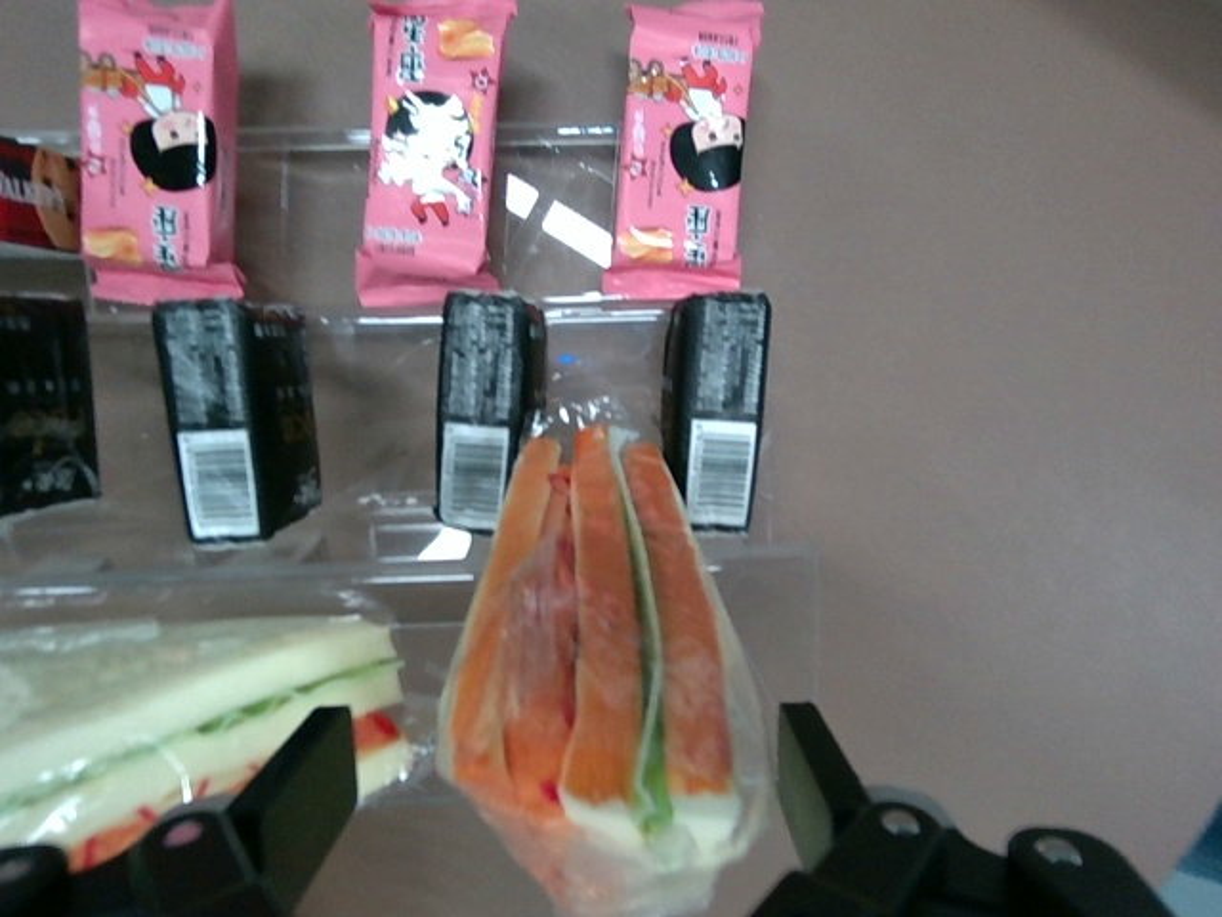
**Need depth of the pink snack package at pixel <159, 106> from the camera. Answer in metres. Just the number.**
0.276

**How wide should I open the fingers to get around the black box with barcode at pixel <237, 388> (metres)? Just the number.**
0.044

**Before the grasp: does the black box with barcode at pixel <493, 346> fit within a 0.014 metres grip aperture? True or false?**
false

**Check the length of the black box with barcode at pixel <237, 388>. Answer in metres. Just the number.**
0.071

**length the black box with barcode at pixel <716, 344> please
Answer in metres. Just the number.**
0.072

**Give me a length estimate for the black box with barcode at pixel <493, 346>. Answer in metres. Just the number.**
0.071

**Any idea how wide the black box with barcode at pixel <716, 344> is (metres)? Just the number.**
0.031

